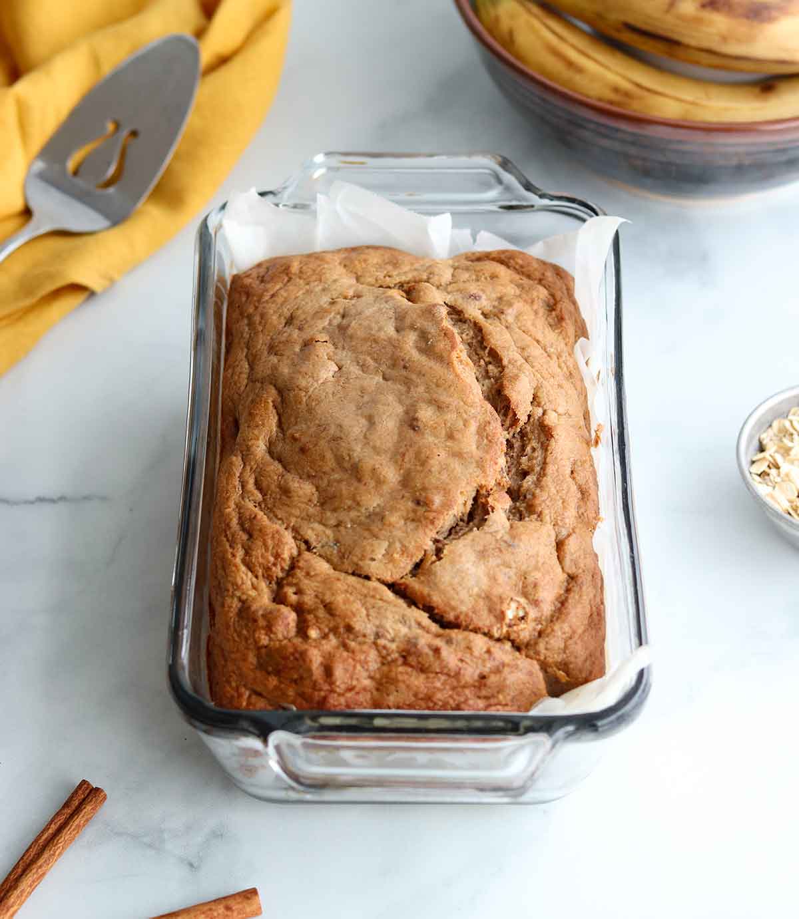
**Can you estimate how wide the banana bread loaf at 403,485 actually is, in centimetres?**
11.2 cm

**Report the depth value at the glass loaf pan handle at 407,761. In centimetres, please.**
49.2 cm.

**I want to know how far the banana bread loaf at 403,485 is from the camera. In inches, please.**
About 19.8 in.

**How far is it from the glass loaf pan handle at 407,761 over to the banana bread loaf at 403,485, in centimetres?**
Around 8.1 cm, point to point.

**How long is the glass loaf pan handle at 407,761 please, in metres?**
Around 0.079 m long.

